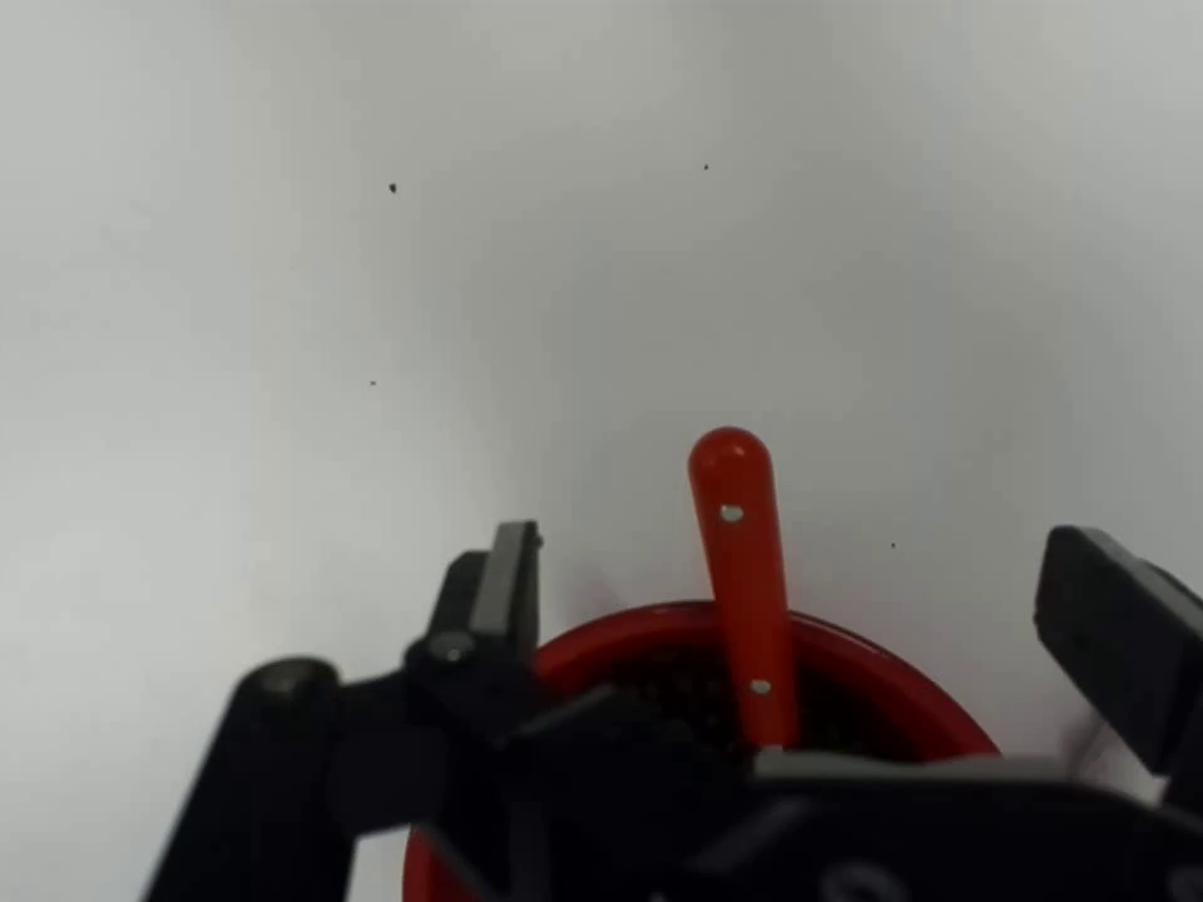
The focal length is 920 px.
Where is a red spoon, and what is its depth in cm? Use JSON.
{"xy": [731, 465], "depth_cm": 19.2}
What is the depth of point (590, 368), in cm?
28.1
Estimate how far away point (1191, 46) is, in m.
0.251
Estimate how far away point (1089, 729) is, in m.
0.265
